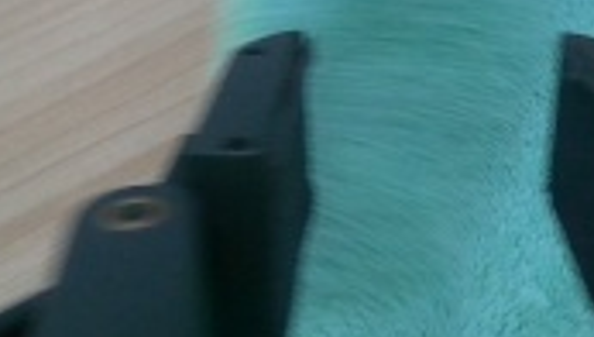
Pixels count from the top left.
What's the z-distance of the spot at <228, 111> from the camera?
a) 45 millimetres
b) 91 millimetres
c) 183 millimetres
b
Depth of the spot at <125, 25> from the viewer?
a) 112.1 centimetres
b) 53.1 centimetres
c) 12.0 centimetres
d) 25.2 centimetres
d
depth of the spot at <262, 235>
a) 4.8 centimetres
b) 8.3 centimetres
b
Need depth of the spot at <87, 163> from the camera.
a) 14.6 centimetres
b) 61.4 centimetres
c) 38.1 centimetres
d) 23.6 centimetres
d
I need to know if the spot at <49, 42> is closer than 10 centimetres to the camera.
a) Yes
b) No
b
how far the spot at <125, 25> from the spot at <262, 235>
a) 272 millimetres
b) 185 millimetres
b
